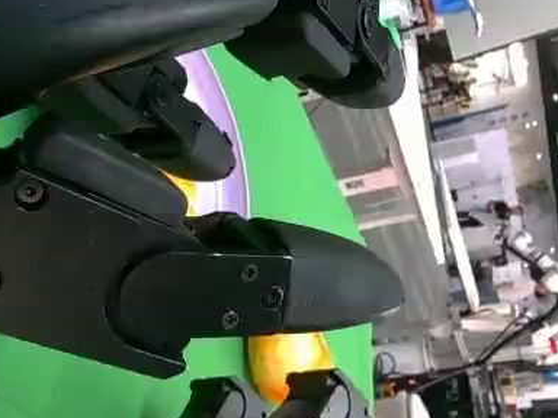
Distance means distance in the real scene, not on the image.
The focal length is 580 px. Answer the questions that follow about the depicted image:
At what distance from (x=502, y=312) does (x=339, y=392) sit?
2.654 m

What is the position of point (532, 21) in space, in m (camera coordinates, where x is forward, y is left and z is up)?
(1.396, -0.640, 0.476)

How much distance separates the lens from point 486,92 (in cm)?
467.5

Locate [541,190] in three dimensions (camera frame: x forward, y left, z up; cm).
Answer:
(472.3, -218.9, 15.2)

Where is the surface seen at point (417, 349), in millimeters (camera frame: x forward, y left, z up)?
(2700, -646, -653)

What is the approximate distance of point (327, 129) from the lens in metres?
3.521

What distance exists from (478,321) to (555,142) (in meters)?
2.800

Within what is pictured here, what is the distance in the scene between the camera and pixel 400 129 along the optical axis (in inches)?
53.94

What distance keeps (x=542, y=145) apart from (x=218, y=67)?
469.7cm

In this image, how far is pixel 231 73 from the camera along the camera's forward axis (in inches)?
20.64

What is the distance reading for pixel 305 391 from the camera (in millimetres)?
215

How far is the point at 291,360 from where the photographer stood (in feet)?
1.366

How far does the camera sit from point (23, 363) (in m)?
0.239

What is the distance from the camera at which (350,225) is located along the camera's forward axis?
820 mm

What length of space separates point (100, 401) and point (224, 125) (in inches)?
8.61

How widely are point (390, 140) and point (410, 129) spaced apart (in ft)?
0.745

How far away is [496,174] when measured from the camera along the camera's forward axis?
178.44 inches
